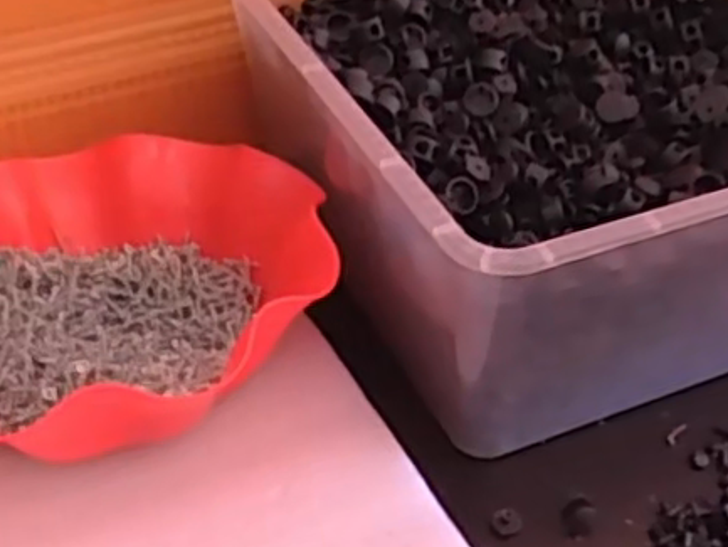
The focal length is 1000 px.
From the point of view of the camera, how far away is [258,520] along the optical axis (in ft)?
1.345

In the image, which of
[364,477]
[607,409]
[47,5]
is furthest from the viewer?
[47,5]

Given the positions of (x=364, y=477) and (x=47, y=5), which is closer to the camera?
(x=364, y=477)

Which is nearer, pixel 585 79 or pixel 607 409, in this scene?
pixel 607 409

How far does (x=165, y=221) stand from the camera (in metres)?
0.542

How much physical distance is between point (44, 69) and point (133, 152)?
2.61 inches

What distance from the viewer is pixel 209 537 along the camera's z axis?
0.404 metres

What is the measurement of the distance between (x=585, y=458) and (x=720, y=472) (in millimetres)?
61

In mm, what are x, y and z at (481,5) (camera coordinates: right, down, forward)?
(62, -139, 556)

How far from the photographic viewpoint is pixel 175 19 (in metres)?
0.572

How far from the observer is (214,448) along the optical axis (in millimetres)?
437

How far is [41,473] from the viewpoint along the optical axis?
0.423 metres

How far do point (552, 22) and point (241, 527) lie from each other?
32.2 centimetres

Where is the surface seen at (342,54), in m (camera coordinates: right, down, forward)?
(-0.011, -0.108, 0.523)

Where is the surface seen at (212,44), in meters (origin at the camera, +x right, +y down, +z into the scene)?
(-0.085, -0.126, 0.583)

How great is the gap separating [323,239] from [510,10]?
19.5 centimetres

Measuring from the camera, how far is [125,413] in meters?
0.372

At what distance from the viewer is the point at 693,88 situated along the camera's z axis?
554 millimetres

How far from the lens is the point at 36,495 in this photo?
41.5cm

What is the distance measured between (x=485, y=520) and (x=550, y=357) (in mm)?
78

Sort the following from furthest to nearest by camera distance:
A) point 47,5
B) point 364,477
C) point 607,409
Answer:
point 47,5 > point 607,409 > point 364,477

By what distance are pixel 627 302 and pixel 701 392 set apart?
113 mm
